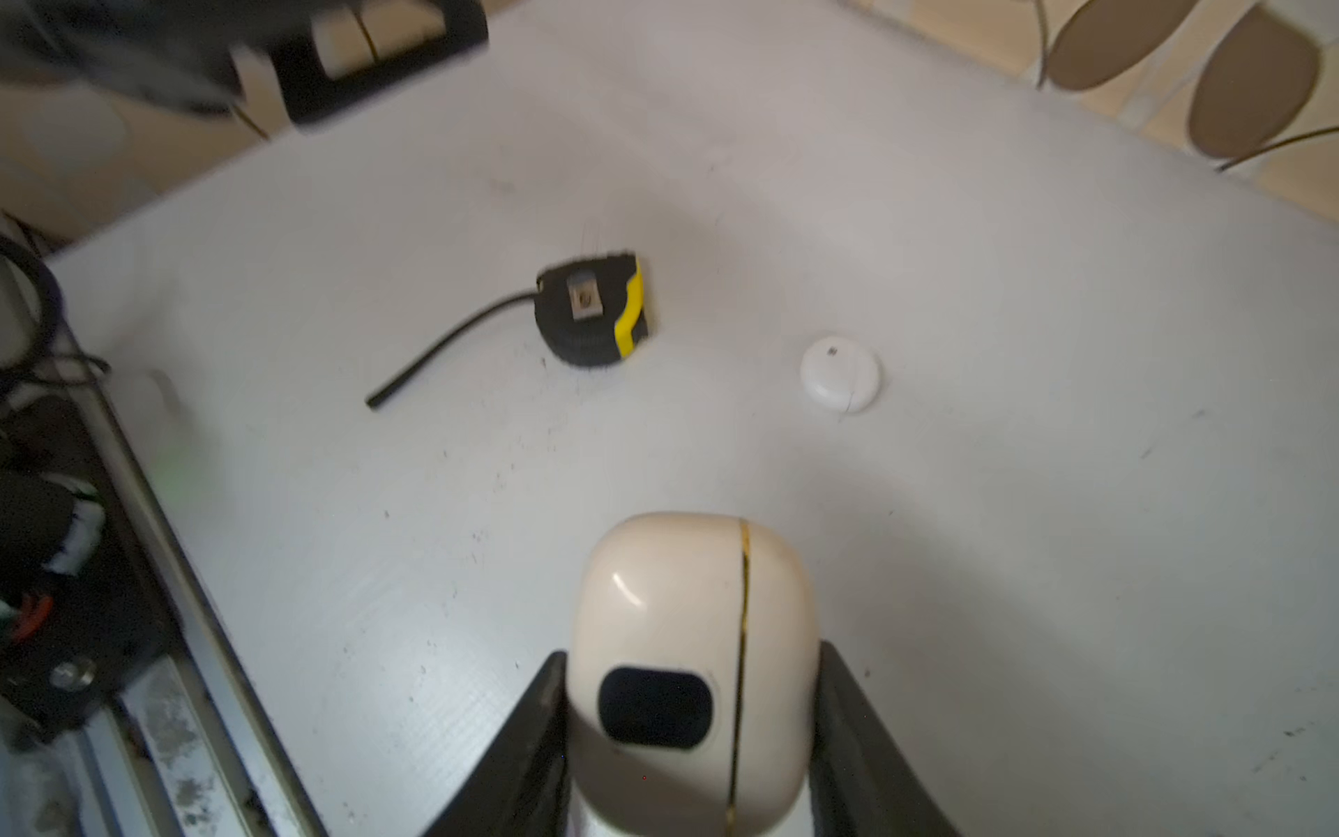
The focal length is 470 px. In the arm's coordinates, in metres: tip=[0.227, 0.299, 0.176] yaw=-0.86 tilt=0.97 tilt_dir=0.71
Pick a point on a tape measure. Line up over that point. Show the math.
Tape measure: pixel (593, 311)
Going straight down, the gripper lands at: (681, 674)
Error right in the picture: about -0.054 m
Error up in the picture: about 0.188 m
Picture right, in the arm's axes = (cos(yaw), sin(yaw)) = (cos(-0.86), sin(-0.86)) = (0.652, -0.758)
Picture up, in the arm's axes = (-sin(yaw), cos(yaw)) = (0.758, 0.652)
Move = error right * picture right + error up * picture up = -0.054 * (0.652, -0.758) + 0.188 * (0.758, 0.652) = (0.107, 0.164) m
New position = tip + move = (0.227, 0.299) + (0.107, 0.164) = (0.334, 0.463) m
Length of the move = sqrt(0.107^2 + 0.164^2) = 0.196 m
Lined up before moving (within 0.02 m)? 0.196 >= 0.02, so no
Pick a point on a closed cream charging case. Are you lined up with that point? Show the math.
Closed cream charging case: pixel (689, 579)
Going straight down, the gripper lands at: (681, 674)
Error right in the picture: about 0.001 m
Error up in the picture: about 0.014 m
Picture right, in the arm's axes = (cos(yaw), sin(yaw)) = (cos(-0.86), sin(-0.86)) = (0.652, -0.758)
Picture up, in the arm's axes = (-sin(yaw), cos(yaw)) = (0.758, 0.652)
Move = error right * picture right + error up * picture up = 0.001 * (0.652, -0.758) + 0.014 * (0.758, 0.652) = (0.011, 0.008) m
New position = tip + move = (0.227, 0.299) + (0.011, 0.008) = (0.238, 0.307) m
Length of the move = sqrt(0.011^2 + 0.008^2) = 0.014 m
Lined up (within 0.02 m)? 0.014 < 0.02, so yes
